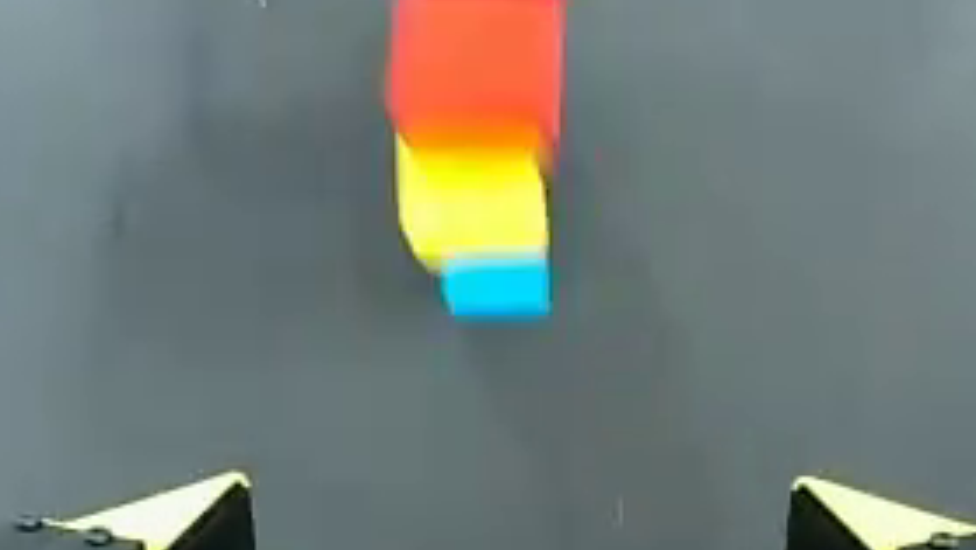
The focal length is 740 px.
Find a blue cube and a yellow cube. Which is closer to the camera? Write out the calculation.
Blue cube: pixel (488, 289), depth ≈ 22.0 cm
Yellow cube: pixel (463, 201), depth ≈ 16.4 cm
Compare the depths: 16.4 < 22.0
Answer: yellow cube
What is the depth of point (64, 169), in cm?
26.5
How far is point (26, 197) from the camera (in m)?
0.263
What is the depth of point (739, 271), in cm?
24.6
